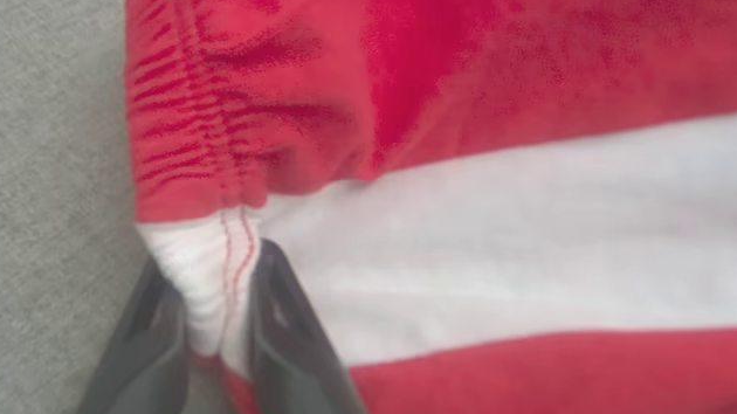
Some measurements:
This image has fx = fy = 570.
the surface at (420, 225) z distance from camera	11.1 centimeters
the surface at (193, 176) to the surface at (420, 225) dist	4.4 centimeters
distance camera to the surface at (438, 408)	9.7 centimeters
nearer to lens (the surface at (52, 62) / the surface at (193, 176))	the surface at (193, 176)
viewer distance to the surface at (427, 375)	9.9 centimeters
